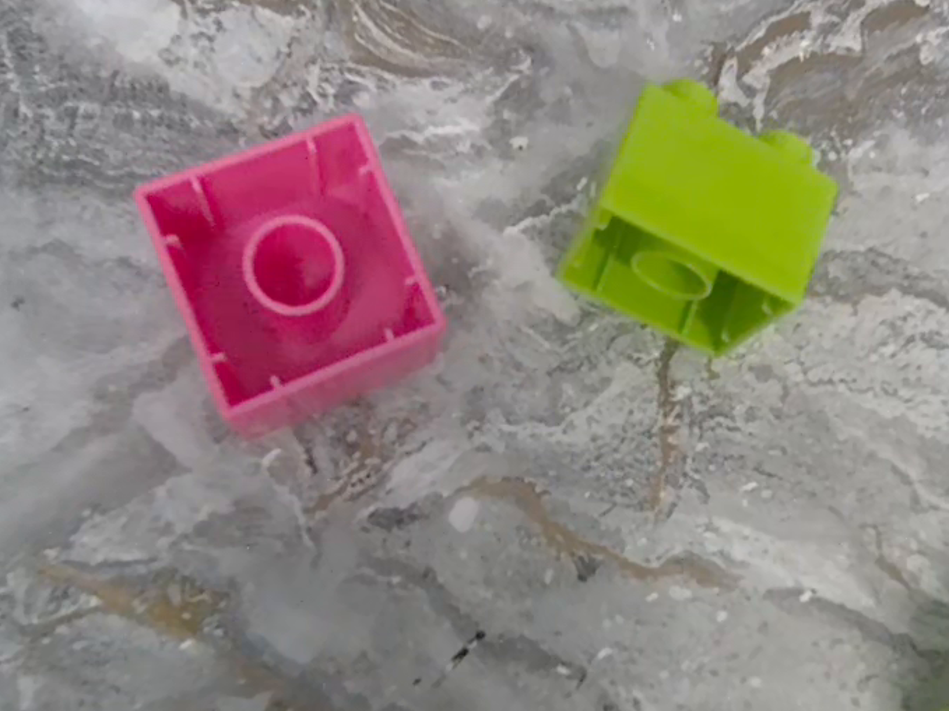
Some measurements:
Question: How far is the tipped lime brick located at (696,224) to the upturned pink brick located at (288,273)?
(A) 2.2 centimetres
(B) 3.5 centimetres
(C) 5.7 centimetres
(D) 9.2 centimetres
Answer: C

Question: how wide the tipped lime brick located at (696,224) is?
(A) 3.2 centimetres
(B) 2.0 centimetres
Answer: A

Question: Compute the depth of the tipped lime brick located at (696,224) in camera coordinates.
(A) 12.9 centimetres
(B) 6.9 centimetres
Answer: A

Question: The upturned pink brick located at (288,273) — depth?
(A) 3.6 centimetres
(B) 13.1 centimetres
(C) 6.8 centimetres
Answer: B

